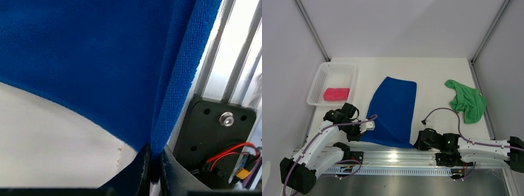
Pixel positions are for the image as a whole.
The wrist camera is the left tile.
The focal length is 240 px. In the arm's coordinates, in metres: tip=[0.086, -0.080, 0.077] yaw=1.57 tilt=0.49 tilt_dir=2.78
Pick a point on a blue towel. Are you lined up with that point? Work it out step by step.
Blue towel: at (83, 45)
Going straight down, the gripper lands at: (142, 112)
Gap right in the picture ≈ -0.043 m
Gap up in the picture ≈ 0.055 m
Picture right, in the arm's axes = (cos(yaw), sin(yaw)) = (cos(1.57), sin(1.57)) = (0.001, 1.000)
Picture up, in the arm's axes = (-sin(yaw), cos(yaw)) = (-1.000, 0.001)
Move = gap right * picture right + gap up * picture up = -0.043 * (0.001, 1.000) + 0.055 * (-1.000, 0.001) = (-0.055, -0.043) m
New position = tip + move = (0.086, -0.080) + (-0.055, -0.043) = (0.031, -0.123) m
Length of the move = sqrt((-0.055)^2 + (-0.043)^2) = 0.070 m
Lined up (within 0.02 m)? 0.070 >= 0.02, so no
